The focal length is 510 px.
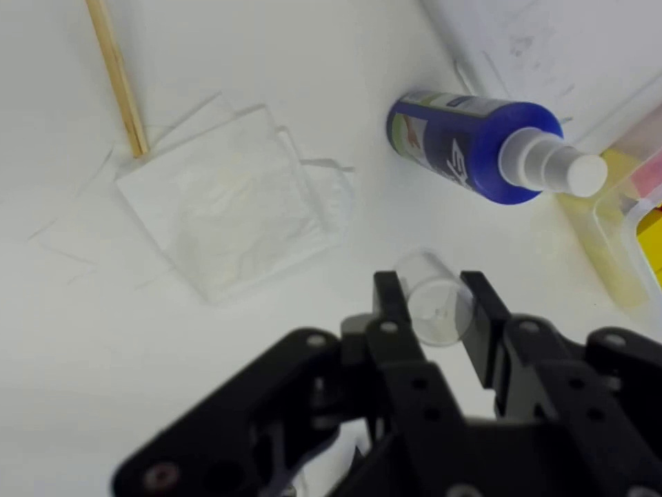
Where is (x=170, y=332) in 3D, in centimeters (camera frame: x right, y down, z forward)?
(-12.4, 6.5, 39.4)

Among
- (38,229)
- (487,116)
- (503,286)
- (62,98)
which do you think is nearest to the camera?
(487,116)

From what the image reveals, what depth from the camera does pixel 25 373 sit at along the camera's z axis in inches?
14.98

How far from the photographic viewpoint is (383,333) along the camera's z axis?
12.5cm

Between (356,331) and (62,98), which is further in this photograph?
(62,98)

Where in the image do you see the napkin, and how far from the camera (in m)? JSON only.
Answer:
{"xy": [235, 203], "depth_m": 0.363}

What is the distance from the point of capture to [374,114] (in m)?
0.370

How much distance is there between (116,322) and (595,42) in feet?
1.371

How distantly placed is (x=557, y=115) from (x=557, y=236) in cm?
10.6

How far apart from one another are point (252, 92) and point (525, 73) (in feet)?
0.665

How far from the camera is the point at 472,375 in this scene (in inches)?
18.61

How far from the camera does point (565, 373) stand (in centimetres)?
10.0

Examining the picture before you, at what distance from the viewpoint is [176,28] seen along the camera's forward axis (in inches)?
12.79

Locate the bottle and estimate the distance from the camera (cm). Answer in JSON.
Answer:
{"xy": [476, 144], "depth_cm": 24.8}

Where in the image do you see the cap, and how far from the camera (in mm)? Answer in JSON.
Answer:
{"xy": [440, 308], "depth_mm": 159}

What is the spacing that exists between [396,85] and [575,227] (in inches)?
7.95

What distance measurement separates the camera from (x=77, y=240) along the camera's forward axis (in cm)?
35.6

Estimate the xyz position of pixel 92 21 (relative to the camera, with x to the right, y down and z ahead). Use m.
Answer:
(-0.147, -0.140, 0.314)

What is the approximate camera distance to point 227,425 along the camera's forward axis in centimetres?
9.2

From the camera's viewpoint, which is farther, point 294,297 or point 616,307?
point 616,307

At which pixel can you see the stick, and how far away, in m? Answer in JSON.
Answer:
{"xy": [115, 75], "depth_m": 0.308}
